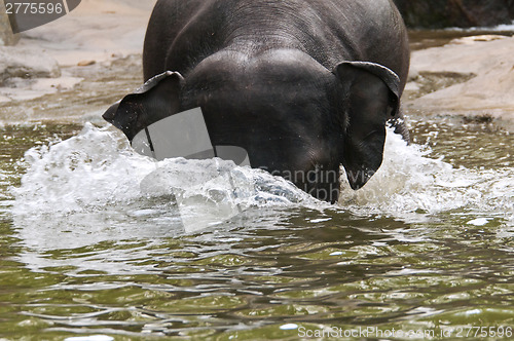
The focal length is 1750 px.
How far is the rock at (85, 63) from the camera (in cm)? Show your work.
Endpoints: (77, 63), (96, 62)
Physical size ≈ 23.6 cm
Apparent size = sqrt((96 - 77)^2 + (63 - 62)^2) = 19 px
Depth = focal length * physical size / apparent size = 1750 * 23.6 / 19 = 2173.7 cm
